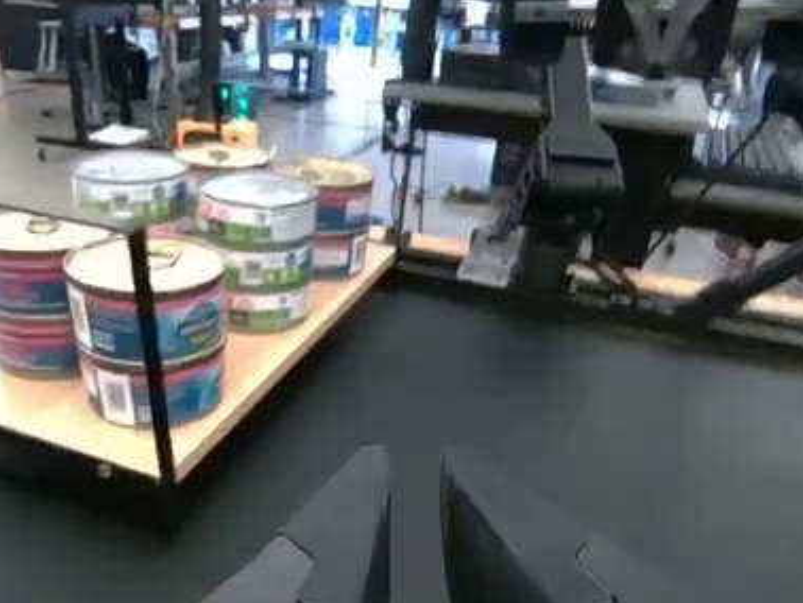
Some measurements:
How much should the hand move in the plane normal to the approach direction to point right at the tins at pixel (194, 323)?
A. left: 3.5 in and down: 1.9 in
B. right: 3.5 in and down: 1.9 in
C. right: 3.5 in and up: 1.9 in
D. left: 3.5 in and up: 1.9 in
A
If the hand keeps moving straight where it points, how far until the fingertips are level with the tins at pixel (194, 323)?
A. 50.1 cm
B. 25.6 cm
B
